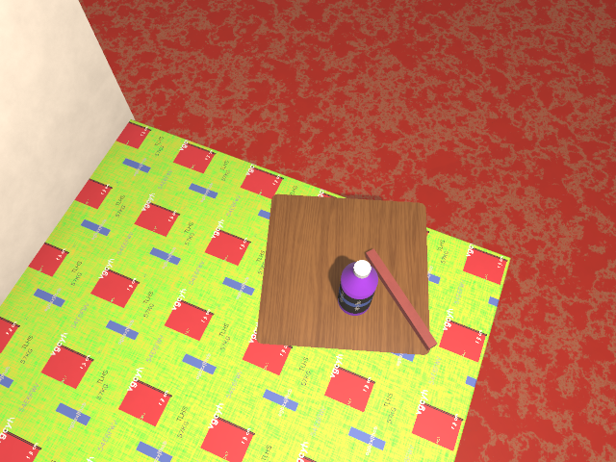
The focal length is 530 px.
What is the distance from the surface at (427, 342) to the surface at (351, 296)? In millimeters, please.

about 187 mm

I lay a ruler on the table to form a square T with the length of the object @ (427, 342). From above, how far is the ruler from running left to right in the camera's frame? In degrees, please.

about 30 degrees

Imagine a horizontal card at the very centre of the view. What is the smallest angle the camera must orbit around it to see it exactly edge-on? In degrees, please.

about 65 degrees

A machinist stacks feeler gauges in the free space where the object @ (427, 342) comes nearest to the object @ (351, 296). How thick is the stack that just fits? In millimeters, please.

about 36 mm

